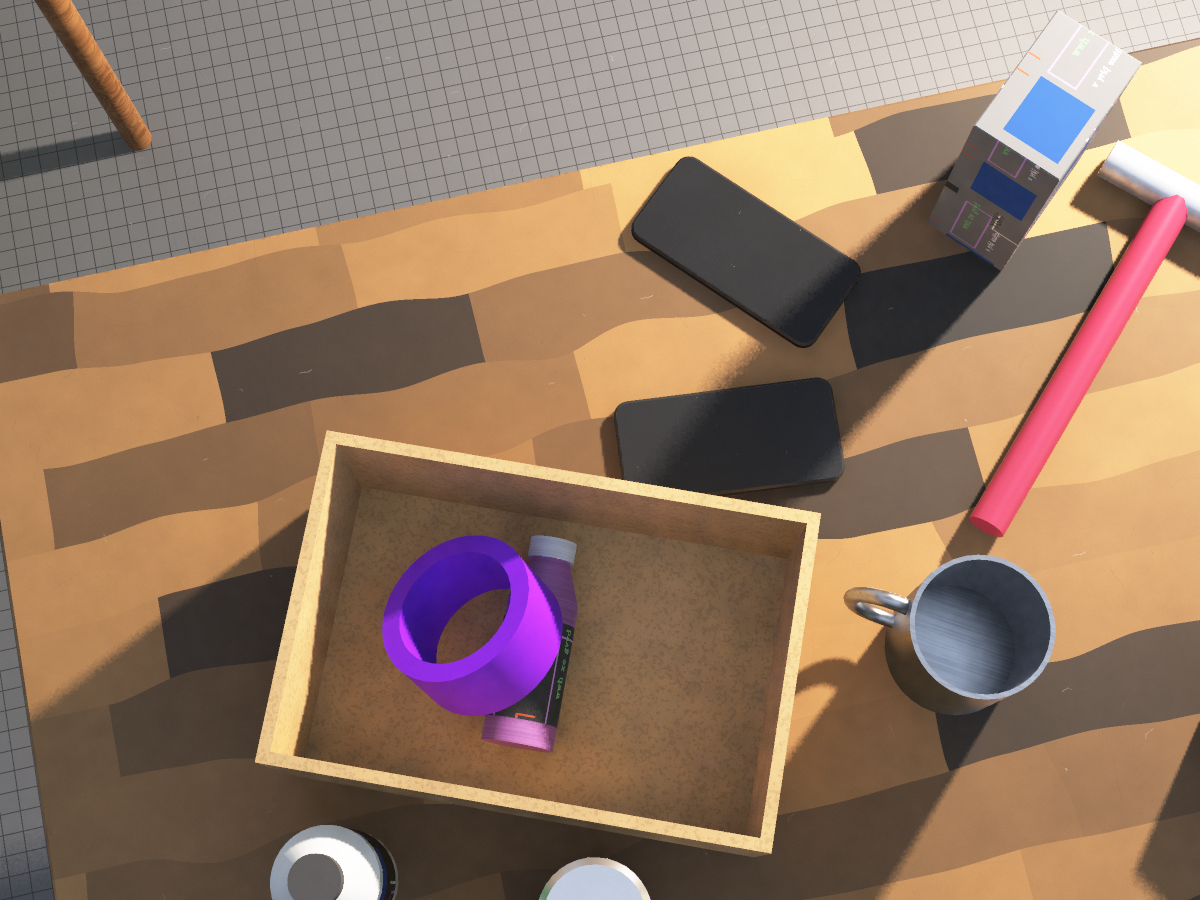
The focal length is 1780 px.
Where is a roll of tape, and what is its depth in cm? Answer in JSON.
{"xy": [442, 598], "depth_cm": 112.1}
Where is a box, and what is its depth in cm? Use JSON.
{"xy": [1031, 138], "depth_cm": 106.9}
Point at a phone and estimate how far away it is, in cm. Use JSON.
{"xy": [732, 438], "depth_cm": 118.2}
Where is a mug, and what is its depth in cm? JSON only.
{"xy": [963, 633], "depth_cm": 115.5}
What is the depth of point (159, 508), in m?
1.180
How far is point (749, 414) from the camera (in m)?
1.186
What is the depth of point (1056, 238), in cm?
122.4
